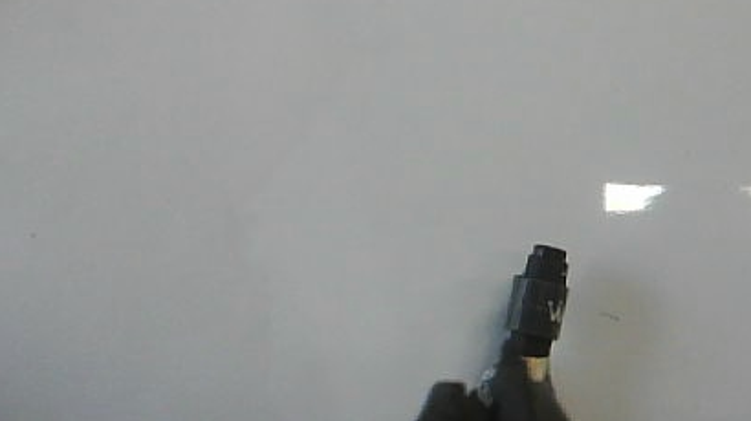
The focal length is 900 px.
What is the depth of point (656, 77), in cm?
36.2
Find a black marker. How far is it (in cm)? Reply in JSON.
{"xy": [539, 310], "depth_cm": 33.7}
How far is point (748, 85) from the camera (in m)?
0.36
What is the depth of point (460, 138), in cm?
36.4
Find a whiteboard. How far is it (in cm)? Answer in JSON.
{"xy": [239, 118], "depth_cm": 36.9}
